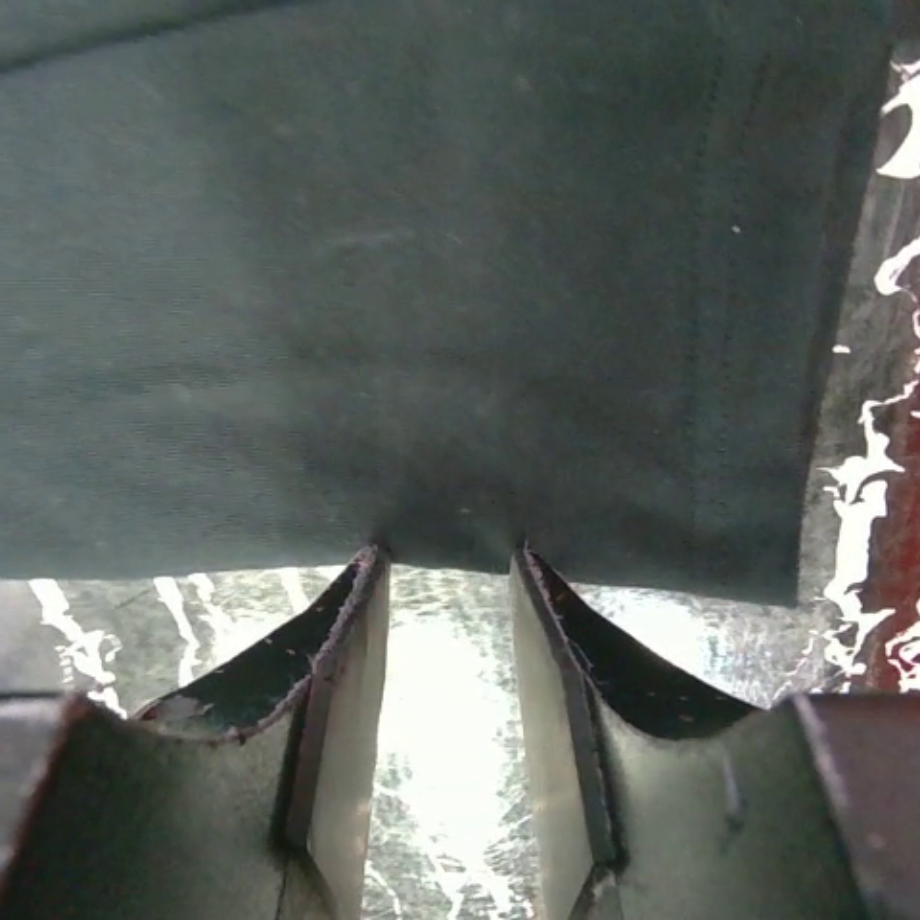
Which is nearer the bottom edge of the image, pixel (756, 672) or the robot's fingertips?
pixel (756, 672)
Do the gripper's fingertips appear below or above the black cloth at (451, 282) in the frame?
below
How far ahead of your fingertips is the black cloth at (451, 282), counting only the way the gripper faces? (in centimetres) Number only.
3.0
